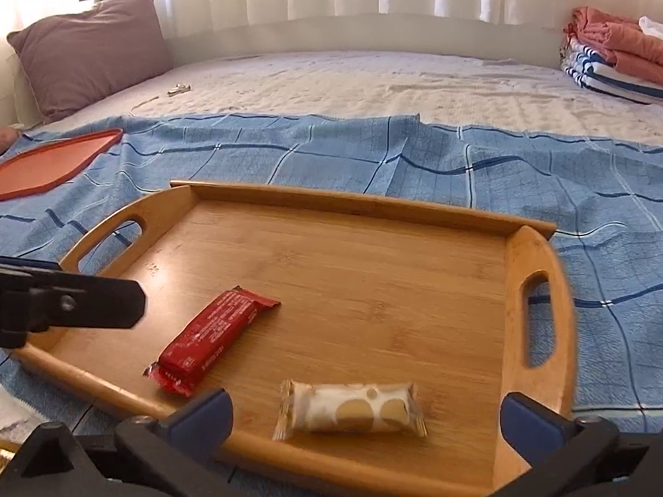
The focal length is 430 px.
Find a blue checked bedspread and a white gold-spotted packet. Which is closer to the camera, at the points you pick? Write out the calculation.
Blue checked bedspread: at (659, 281), depth ≈ 27.4 cm
White gold-spotted packet: at (351, 408), depth ≈ 19.5 cm
Depths: 19.5 < 27.4
Answer: white gold-spotted packet
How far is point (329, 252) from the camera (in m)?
0.326
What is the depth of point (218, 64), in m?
1.287
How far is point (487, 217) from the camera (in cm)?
34.0
